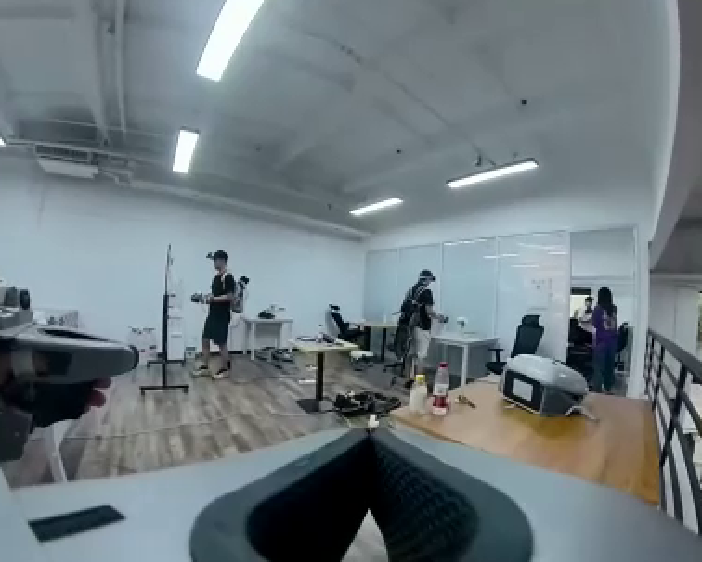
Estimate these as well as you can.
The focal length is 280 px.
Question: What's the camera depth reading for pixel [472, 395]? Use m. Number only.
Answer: 1.34

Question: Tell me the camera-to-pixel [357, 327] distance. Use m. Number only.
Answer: 6.01

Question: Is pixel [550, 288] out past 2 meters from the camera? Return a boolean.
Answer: true

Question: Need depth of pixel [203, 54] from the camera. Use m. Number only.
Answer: 1.57

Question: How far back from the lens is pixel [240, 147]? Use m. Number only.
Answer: 4.62

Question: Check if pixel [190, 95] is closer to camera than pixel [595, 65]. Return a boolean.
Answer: false

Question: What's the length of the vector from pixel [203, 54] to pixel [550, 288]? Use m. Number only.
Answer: 4.67

